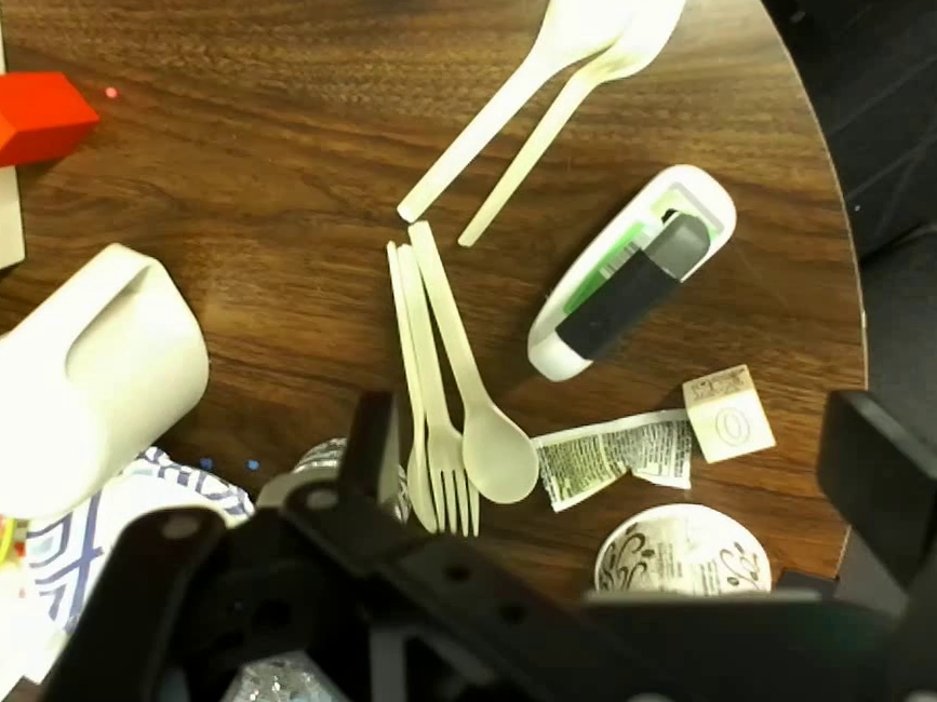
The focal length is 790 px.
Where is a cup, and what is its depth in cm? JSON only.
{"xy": [682, 552], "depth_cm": 37.4}
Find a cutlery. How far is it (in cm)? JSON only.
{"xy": [619, 63], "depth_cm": 33.5}
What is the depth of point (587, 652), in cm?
7.6
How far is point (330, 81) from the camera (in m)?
0.360
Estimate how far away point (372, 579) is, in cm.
9.4
